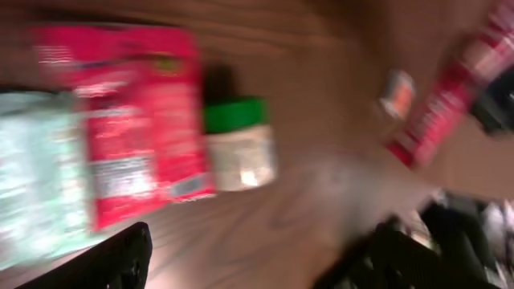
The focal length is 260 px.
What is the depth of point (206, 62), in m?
0.267
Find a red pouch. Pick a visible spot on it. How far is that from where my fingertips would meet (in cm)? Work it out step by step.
Where the fingertips would meet: at (256, 237), depth ≈ 9.5 cm
Red pouch: at (125, 65), depth ≈ 19.9 cm
Forward = object depth − fingertip depth = 19.9 − 9.5 = 10.4 cm
Right of the fingertips ≈ -10.1 cm
Down from the fingertips ≈ -9.5 cm
Straight-line distance = √(forward² + right² + down²) = √(10.4² + (-10.1)² + (-9.5)²) = 17.3 cm
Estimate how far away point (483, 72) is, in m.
0.247
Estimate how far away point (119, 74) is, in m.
0.196
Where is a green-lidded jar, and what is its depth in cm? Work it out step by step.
Position in the image: (238, 129)
Edge pixels: (232, 101), (247, 188)
Size in the image = √((247 − 232)² + (188 − 101)²) = 88 px
Physical size ≈ 8.1 cm
Depth = focal length × physical size ÷ size in the image = 260 × 8.1 ÷ 88 = 23.9 cm
